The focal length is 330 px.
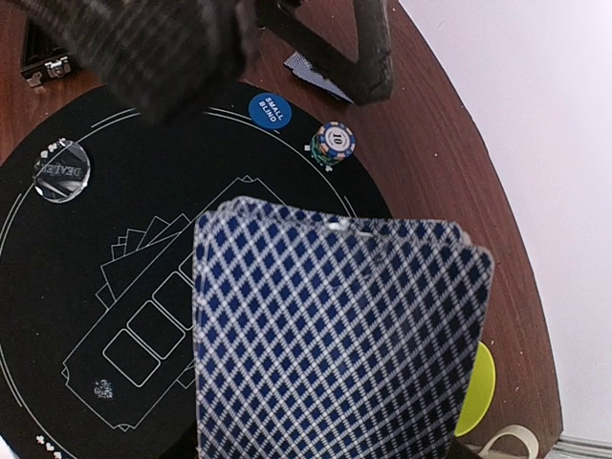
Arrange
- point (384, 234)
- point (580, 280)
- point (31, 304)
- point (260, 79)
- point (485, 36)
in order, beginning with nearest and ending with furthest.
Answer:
point (384, 234)
point (31, 304)
point (260, 79)
point (580, 280)
point (485, 36)

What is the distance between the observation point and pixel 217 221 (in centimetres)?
6.0

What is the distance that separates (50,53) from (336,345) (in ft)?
1.263

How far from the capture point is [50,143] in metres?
0.246

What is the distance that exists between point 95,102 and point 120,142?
62 millimetres

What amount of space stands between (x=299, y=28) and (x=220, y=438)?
0.451ft

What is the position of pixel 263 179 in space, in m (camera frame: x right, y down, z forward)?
(-0.047, -0.048, 0.323)

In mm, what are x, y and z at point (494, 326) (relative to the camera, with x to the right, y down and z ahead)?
(265, 143, 401)

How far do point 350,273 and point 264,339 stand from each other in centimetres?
2.1

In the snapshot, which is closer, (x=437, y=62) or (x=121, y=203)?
(x=121, y=203)

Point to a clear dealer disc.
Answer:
(62, 170)

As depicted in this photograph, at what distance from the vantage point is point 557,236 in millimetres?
416

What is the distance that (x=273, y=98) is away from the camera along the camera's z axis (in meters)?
0.347

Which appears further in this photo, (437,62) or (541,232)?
(437,62)

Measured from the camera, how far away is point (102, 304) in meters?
0.240

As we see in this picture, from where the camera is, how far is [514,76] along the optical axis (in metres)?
0.403

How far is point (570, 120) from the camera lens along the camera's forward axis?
1.149ft

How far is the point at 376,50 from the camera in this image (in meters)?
0.103
